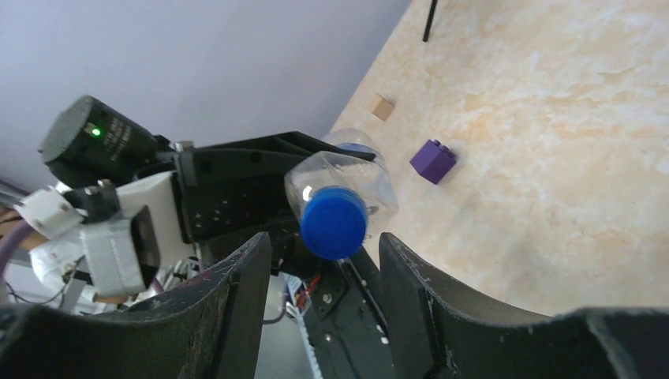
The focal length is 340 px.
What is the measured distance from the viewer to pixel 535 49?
38.4 centimetres

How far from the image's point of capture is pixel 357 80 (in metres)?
0.77

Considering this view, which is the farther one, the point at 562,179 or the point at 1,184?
the point at 1,184

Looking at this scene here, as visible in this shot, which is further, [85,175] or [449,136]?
[449,136]

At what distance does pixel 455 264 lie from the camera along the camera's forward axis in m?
0.36

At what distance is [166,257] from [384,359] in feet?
0.90

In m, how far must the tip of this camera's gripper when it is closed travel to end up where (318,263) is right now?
0.40

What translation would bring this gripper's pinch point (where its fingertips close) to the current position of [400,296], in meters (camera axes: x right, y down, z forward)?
(0.024, 0.011, -0.045)

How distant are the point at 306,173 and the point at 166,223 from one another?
9.5 cm

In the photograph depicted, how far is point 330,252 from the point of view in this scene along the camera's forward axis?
6.00 inches

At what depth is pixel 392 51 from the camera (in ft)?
2.15

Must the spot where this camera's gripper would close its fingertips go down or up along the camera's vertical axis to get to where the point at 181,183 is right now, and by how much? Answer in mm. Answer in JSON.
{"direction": "up", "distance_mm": 26}

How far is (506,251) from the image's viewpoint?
12.60 inches

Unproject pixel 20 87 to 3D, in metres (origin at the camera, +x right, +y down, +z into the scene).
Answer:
(-0.537, -0.179, 0.578)

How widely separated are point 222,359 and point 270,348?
21.82 inches

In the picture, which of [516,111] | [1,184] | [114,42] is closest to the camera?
[516,111]

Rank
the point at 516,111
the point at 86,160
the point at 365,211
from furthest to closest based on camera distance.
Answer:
the point at 516,111 → the point at 86,160 → the point at 365,211

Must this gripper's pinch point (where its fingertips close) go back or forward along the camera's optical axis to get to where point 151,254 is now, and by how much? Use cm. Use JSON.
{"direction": "forward", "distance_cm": 4.6}

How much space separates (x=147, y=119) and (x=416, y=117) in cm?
51.3

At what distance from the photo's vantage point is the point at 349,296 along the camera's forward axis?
1.546 feet

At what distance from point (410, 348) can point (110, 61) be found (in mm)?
716

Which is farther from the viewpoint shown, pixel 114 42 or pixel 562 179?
pixel 114 42

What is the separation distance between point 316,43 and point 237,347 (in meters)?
0.70

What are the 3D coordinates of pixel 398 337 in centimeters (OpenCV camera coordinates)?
(2.0, 4.5, 10.6)

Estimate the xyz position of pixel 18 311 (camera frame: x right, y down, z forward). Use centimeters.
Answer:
(-3.1, 1.2, 3.3)

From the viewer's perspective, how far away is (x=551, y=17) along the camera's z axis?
0.38 m

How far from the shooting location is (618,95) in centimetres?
29.2
